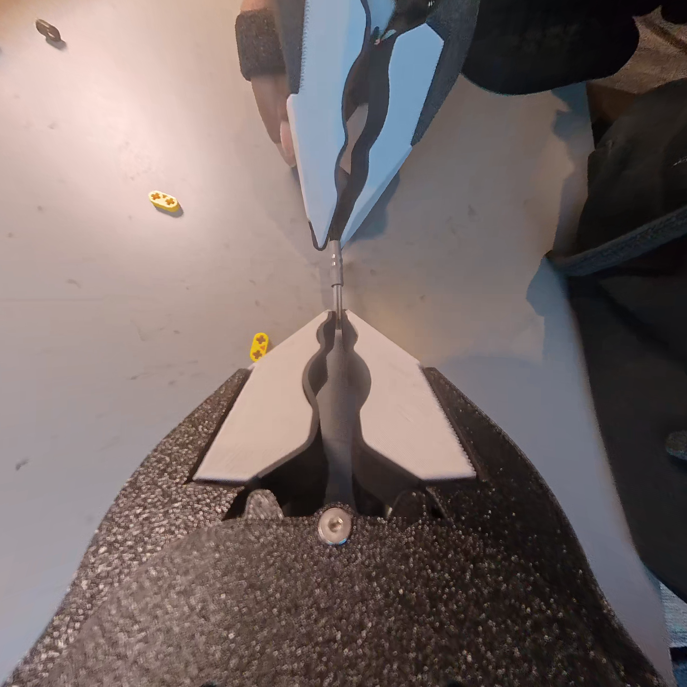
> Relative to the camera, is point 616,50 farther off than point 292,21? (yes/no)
yes
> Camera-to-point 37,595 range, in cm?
11.6 cm
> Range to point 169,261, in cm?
15.7 cm
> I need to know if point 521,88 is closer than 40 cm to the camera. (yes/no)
yes
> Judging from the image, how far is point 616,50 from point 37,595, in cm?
49.9 cm
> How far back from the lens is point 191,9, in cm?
20.0 cm
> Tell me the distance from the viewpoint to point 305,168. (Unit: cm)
13.4 cm
